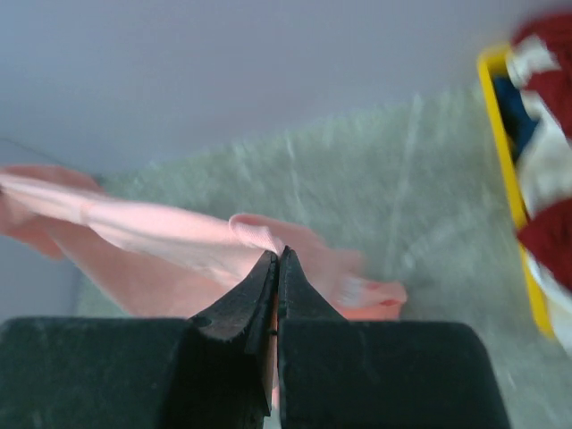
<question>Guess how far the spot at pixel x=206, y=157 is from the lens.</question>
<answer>761 millimetres</answer>
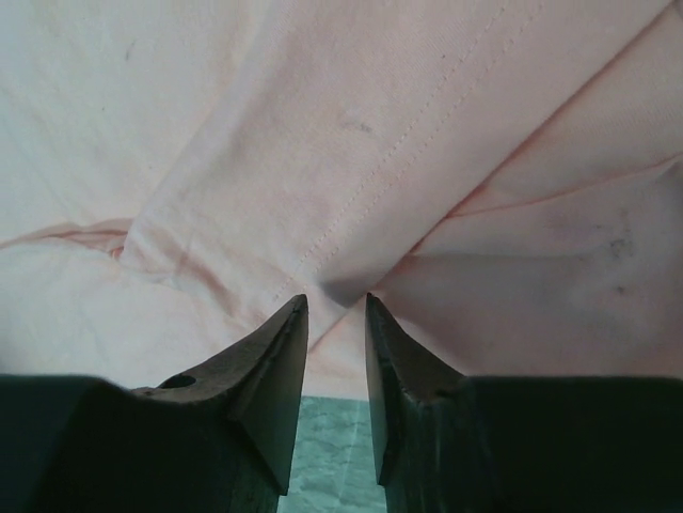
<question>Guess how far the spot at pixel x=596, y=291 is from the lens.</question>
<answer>123 millimetres</answer>
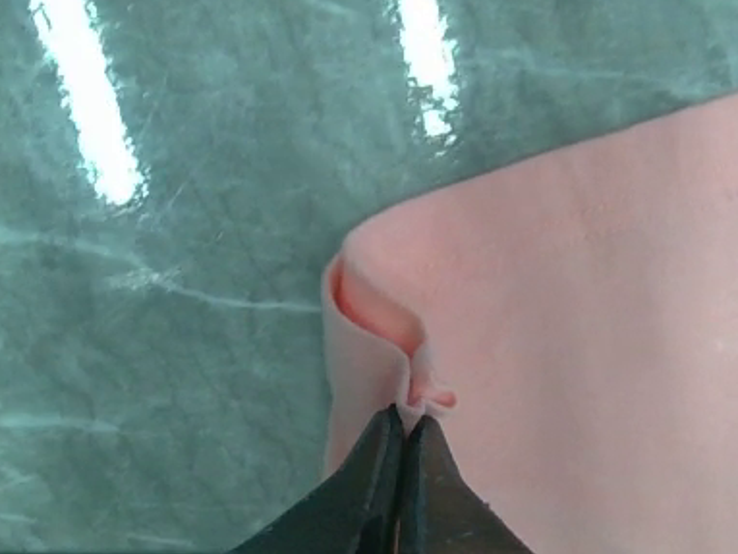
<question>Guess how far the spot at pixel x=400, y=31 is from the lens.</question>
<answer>173 millimetres</answer>
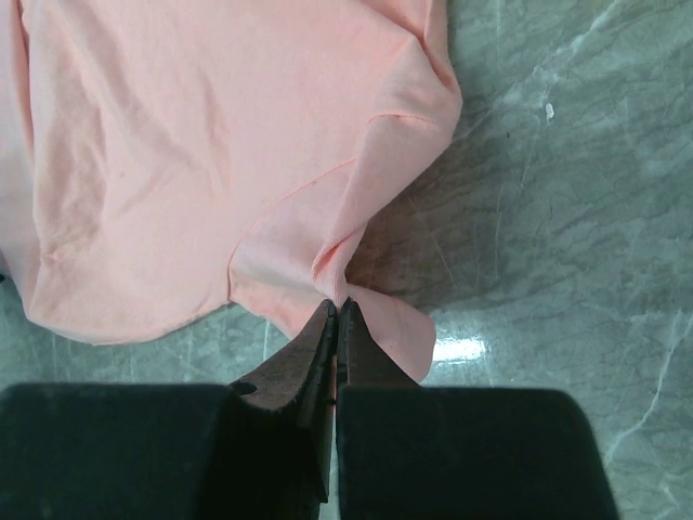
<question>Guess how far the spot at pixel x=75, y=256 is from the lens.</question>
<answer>382 millimetres</answer>
